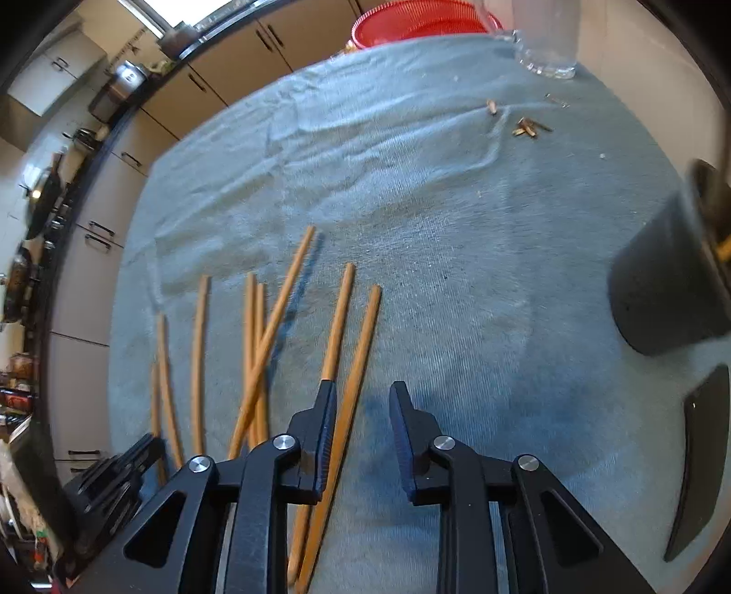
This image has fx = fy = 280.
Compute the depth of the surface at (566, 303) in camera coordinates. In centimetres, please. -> 13 cm
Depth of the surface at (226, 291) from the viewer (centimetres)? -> 21 cm
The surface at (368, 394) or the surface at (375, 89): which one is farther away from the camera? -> the surface at (375, 89)
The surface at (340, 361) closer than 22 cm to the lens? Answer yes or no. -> yes
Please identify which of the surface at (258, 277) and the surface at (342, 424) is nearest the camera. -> the surface at (342, 424)
